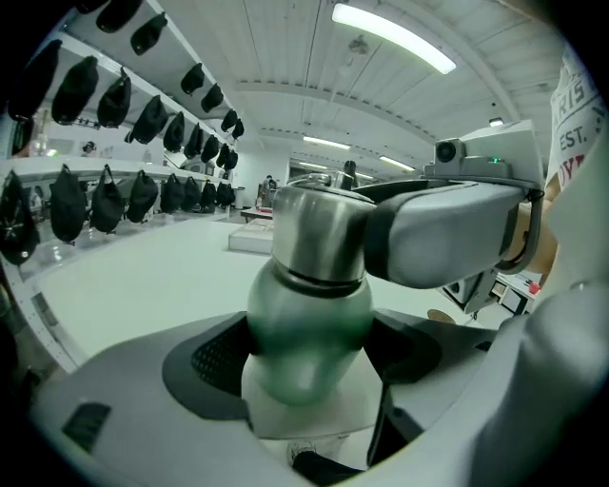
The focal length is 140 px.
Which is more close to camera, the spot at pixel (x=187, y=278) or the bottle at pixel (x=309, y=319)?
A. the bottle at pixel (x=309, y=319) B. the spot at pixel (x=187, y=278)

A

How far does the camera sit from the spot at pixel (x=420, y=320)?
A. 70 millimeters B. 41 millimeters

A

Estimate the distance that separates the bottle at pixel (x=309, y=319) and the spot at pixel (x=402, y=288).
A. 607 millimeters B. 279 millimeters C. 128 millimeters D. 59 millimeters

B

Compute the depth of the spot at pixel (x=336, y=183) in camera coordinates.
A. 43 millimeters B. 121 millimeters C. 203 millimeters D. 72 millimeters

D

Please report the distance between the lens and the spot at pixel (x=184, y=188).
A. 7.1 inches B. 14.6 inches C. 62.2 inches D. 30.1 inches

D

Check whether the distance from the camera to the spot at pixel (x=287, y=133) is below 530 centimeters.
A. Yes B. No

A

